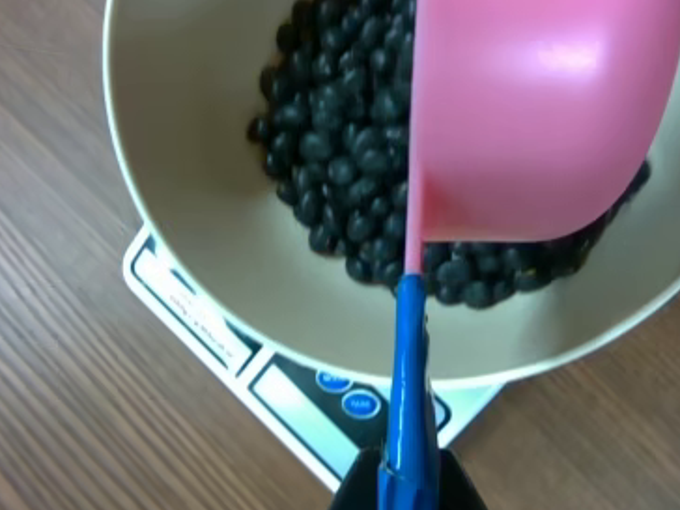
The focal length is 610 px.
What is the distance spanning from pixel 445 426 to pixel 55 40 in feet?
0.818

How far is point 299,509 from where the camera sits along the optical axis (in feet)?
0.871

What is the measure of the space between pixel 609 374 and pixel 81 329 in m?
0.236

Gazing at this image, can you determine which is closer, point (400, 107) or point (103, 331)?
point (400, 107)

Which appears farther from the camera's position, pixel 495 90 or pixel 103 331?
pixel 103 331

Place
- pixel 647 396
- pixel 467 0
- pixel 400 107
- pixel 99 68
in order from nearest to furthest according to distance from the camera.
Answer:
pixel 467 0
pixel 400 107
pixel 647 396
pixel 99 68

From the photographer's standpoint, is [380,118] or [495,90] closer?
[495,90]

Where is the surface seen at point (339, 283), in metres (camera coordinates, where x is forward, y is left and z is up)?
(0.191, 0.000, -0.009)

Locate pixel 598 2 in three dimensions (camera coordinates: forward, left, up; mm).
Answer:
(88, -39, 38)

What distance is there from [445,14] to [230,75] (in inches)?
4.81

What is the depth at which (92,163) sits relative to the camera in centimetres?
29.4

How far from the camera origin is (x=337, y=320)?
17.4cm

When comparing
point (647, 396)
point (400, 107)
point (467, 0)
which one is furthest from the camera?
point (647, 396)

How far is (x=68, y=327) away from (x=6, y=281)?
0.041 m

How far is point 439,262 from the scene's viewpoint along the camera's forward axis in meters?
0.188

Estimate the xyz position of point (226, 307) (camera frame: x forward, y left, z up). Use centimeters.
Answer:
(15.9, 2.8, -1.3)

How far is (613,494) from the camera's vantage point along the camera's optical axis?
0.224 metres

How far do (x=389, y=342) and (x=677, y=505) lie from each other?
145 mm

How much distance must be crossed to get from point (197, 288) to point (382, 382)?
5.3 cm

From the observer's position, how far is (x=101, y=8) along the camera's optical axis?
291mm

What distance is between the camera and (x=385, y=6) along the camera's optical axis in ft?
0.656

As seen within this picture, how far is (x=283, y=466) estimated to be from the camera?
10.53 inches

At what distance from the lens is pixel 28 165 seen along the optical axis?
30.5 cm
